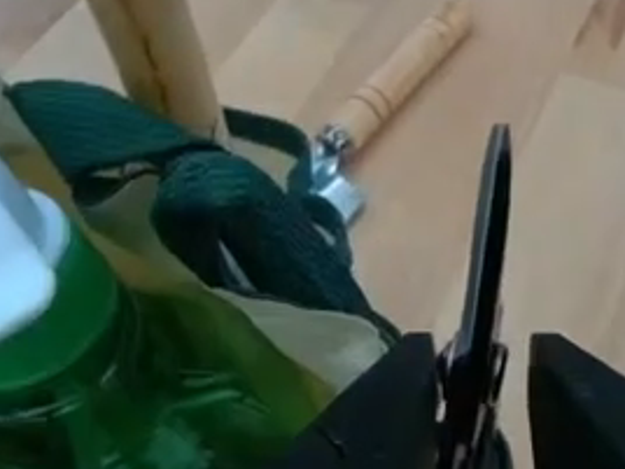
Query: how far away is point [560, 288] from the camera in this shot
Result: The camera is 10.4 in from point [560, 288].
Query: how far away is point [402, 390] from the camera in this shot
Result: The camera is 3.3 in from point [402, 390].
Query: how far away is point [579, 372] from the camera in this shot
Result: The camera is 3.4 in from point [579, 372].
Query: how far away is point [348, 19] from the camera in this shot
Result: The camera is 14.0 in from point [348, 19].
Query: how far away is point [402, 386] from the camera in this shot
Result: The camera is 3.3 in from point [402, 386].
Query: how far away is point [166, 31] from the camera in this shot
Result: The camera is 5.7 in from point [166, 31].
